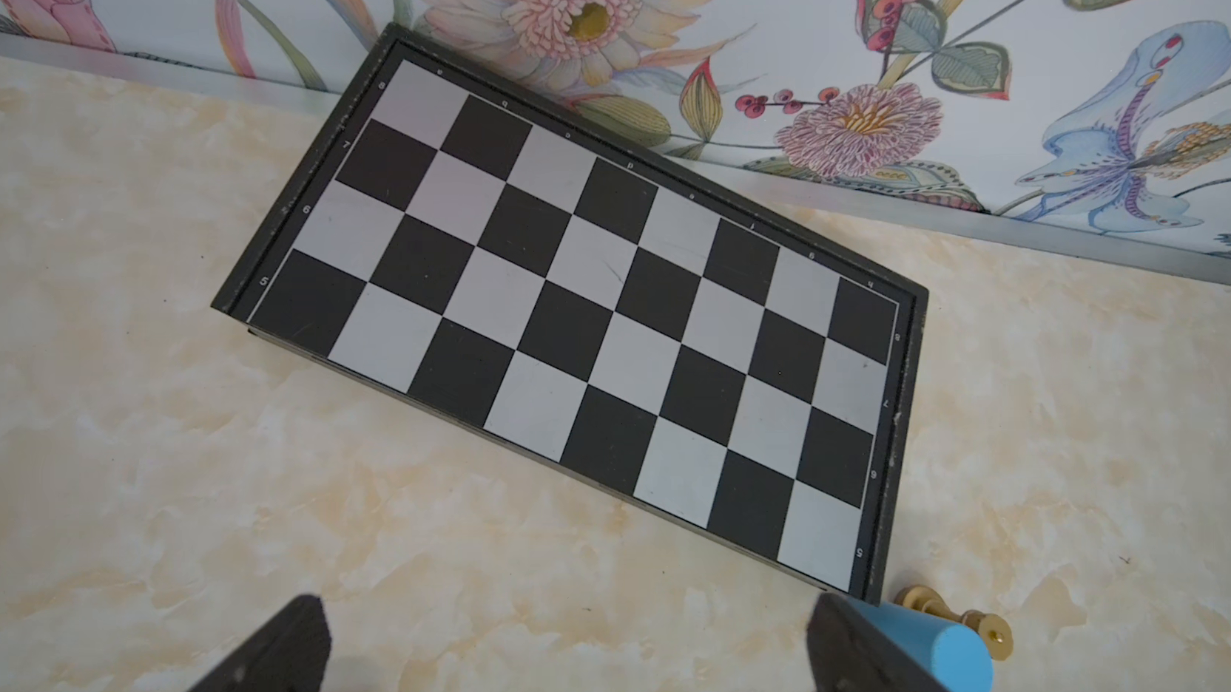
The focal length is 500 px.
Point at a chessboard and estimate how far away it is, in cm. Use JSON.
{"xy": [597, 311], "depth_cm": 23.6}
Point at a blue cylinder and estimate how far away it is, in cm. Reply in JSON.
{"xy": [956, 659], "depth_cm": 20.6}
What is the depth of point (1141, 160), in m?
0.30
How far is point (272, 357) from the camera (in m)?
0.24
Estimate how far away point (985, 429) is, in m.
0.30
